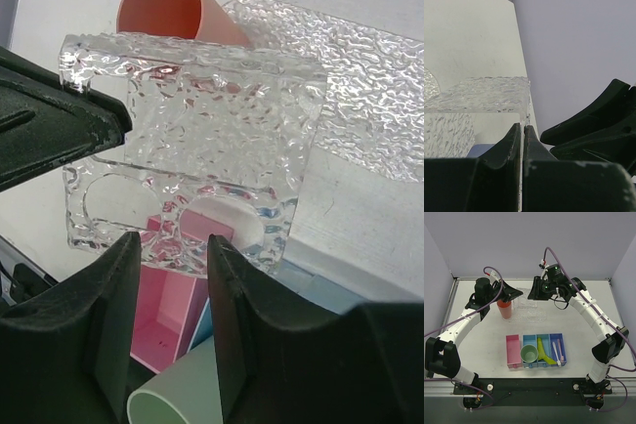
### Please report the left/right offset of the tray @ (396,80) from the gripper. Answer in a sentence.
I'd say 8 inches to the right.

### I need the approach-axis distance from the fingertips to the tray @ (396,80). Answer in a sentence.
The tray @ (396,80) is 8 inches ahead.

